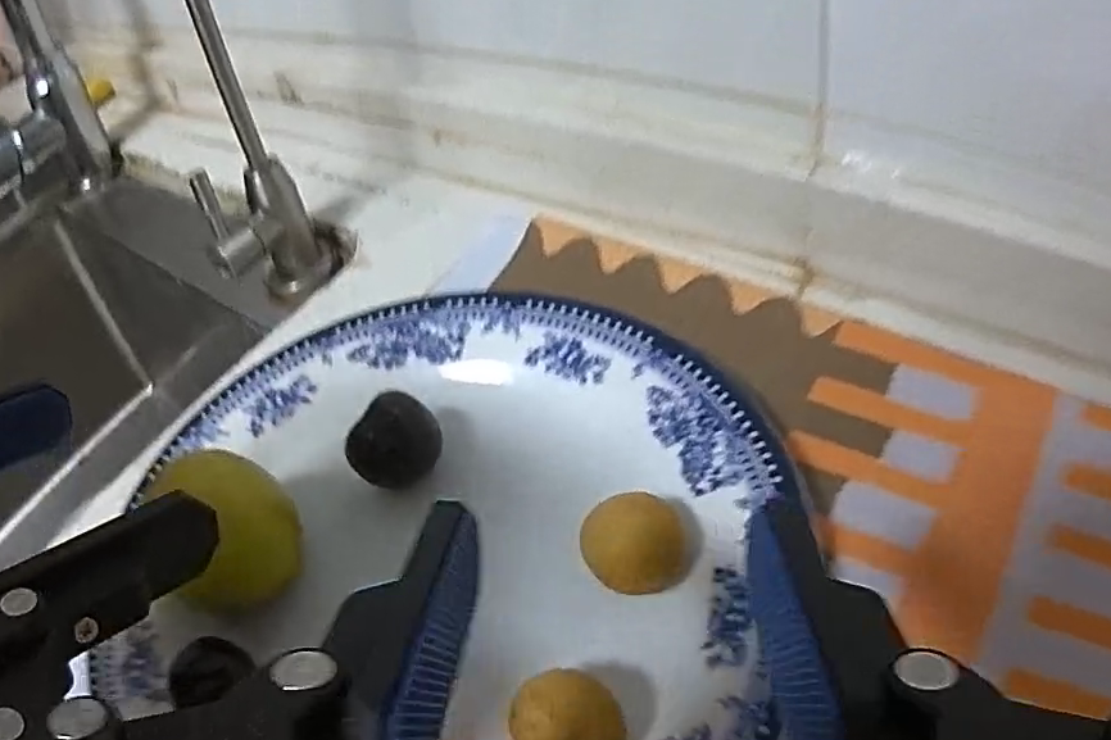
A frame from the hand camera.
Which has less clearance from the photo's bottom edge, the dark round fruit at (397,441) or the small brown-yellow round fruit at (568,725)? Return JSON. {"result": "the small brown-yellow round fruit"}
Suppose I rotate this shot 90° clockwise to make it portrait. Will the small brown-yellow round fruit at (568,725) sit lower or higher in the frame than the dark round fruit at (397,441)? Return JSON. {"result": "lower"}
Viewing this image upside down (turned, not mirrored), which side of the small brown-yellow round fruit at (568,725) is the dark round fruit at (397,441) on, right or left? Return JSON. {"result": "right"}
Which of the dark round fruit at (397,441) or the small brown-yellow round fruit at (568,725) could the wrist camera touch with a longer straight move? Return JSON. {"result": "the dark round fruit"}
